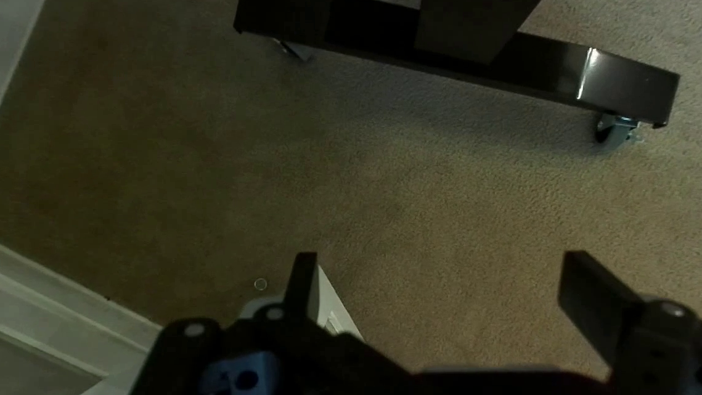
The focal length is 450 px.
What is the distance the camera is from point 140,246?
2.565ft

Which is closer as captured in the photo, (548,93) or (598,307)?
(598,307)

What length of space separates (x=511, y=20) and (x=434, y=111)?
0.312 meters

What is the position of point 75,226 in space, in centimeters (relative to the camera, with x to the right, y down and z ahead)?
(-47.7, 5.1, 79.0)

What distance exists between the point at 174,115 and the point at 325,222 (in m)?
0.315

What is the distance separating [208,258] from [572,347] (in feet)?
2.059

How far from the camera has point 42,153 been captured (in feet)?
2.602

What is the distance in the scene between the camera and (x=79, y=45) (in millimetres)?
787

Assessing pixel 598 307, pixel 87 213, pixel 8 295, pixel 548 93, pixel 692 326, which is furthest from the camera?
pixel 87 213

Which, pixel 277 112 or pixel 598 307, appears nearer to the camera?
pixel 598 307

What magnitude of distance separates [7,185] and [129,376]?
0.436 meters

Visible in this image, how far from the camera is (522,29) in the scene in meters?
0.734

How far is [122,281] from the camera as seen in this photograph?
2.573 ft

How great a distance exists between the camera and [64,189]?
2.595ft

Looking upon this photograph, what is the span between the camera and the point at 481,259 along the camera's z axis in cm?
74.6

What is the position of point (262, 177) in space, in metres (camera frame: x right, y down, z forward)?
(-0.150, -0.034, 0.770)

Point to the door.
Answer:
[337, 309]

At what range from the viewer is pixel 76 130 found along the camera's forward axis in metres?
0.788
